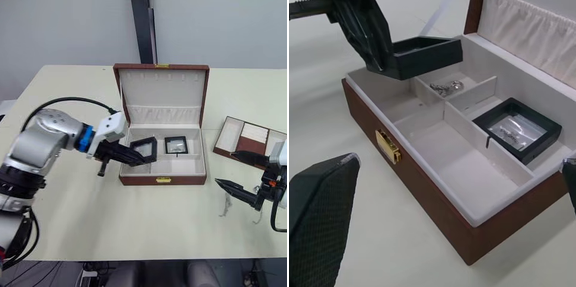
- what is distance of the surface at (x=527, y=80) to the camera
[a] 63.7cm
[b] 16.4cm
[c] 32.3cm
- [c] 32.3cm
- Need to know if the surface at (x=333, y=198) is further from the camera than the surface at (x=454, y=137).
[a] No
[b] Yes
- [a] No
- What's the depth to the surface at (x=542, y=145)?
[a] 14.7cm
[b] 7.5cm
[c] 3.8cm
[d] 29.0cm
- [d] 29.0cm
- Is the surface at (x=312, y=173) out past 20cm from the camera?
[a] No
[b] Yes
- [a] No
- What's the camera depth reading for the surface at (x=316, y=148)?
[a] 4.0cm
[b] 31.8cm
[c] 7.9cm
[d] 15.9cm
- [b] 31.8cm
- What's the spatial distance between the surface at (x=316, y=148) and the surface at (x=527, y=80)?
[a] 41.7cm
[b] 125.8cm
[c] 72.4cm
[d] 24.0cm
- [d] 24.0cm
